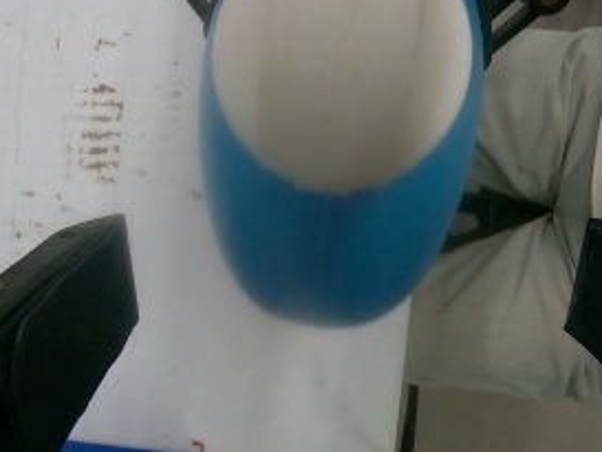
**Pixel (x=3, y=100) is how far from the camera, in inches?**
13.8in

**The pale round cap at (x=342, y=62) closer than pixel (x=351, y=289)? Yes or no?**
yes

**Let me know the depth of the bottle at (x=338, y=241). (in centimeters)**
8.2cm

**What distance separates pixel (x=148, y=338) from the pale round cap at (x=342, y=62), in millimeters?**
330mm

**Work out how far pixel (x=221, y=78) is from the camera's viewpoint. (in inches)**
2.8in

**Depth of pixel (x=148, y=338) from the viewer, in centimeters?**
35.6cm

